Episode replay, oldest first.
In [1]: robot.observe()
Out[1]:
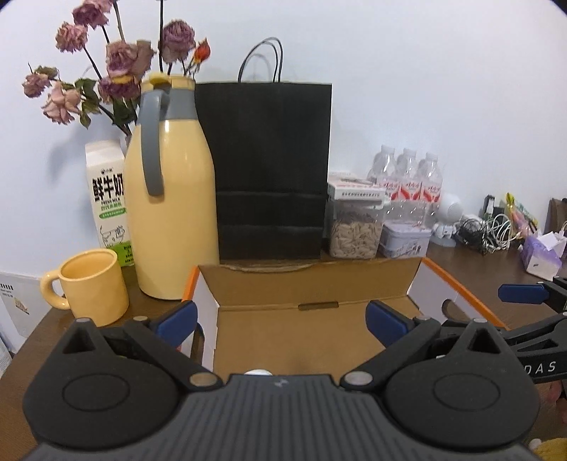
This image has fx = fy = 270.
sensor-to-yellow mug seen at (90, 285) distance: 0.259 m
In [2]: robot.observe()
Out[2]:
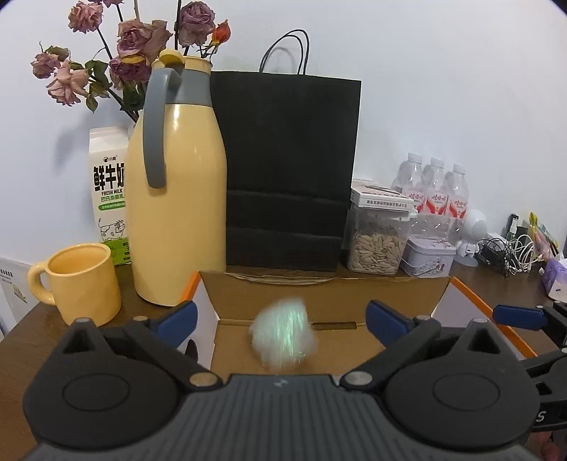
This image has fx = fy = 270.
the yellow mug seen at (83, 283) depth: 0.227 m
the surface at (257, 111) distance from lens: 0.380 m
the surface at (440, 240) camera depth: 0.470 m
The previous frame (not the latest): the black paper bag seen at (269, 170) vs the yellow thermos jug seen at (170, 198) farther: the black paper bag
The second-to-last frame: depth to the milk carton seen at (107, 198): 0.376 m
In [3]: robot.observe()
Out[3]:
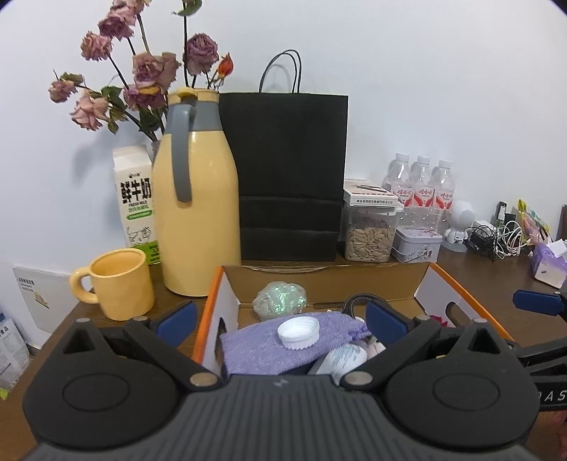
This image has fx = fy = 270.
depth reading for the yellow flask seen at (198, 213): 0.351 m
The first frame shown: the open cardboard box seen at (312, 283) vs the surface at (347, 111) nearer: the open cardboard box seen at (312, 283)
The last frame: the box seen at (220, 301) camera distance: 0.298 m
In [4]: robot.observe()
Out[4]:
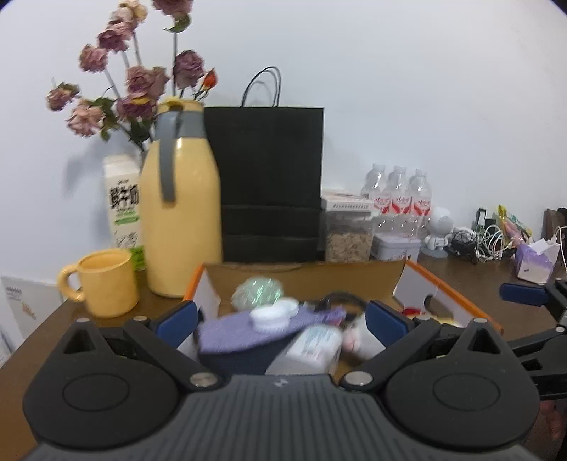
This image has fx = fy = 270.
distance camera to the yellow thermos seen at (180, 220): 0.368 m
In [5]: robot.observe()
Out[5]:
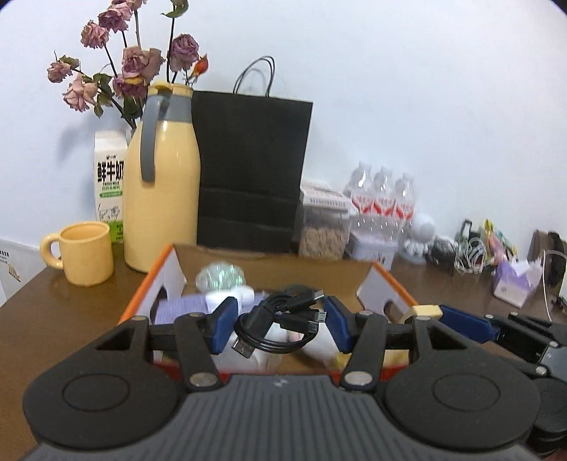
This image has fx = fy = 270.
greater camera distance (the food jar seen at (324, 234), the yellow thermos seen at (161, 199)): the food jar
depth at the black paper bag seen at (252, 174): 0.514 m
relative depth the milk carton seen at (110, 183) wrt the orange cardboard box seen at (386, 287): 0.068 m
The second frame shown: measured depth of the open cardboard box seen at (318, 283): 0.286 m
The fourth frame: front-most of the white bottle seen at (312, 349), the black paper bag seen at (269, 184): the white bottle
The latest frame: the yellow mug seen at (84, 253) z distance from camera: 0.313 m
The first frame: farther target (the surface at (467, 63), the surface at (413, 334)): the surface at (467, 63)
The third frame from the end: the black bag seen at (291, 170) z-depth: 0.478 m
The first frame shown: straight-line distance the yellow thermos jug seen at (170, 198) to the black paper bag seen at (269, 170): 0.198 m
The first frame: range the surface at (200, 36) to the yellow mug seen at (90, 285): 0.524 m
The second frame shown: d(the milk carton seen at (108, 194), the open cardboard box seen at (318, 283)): 0.340 m
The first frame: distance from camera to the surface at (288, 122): 0.421 m
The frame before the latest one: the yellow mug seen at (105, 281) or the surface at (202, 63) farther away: the surface at (202, 63)
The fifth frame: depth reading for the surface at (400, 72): 0.547 m
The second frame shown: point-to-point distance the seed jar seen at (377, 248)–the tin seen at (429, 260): 0.114 m
